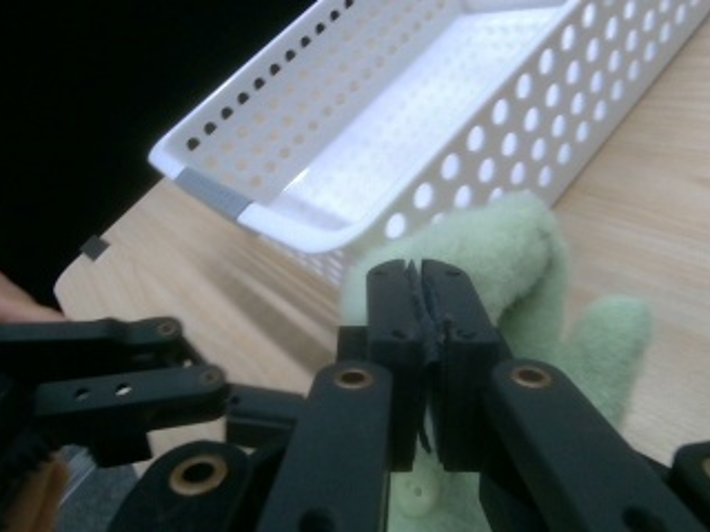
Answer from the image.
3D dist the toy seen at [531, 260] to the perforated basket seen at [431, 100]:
263 millimeters.
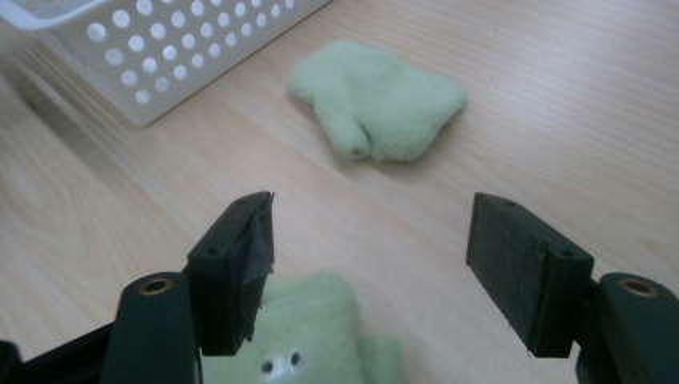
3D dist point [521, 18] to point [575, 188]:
162 millimeters.
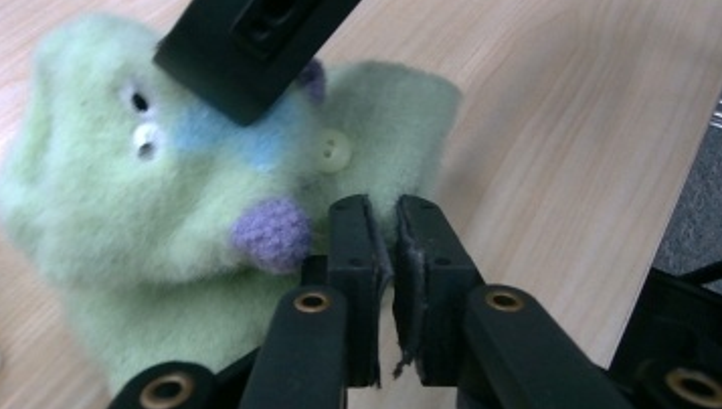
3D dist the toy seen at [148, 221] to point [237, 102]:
31 millimeters.
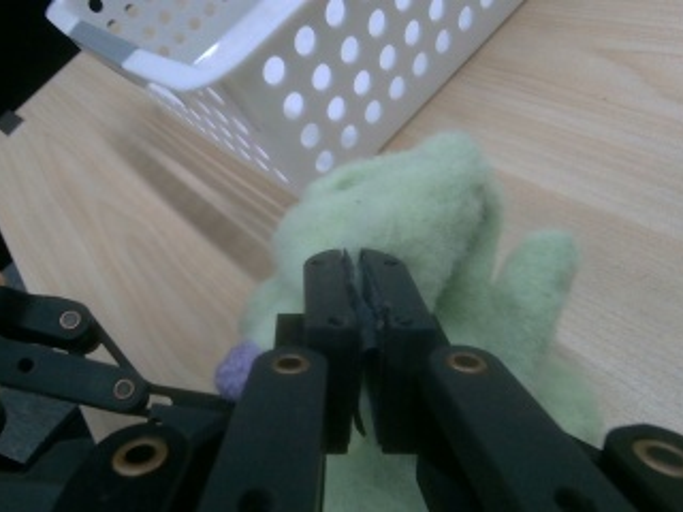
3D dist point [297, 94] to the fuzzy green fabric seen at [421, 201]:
89 millimeters.
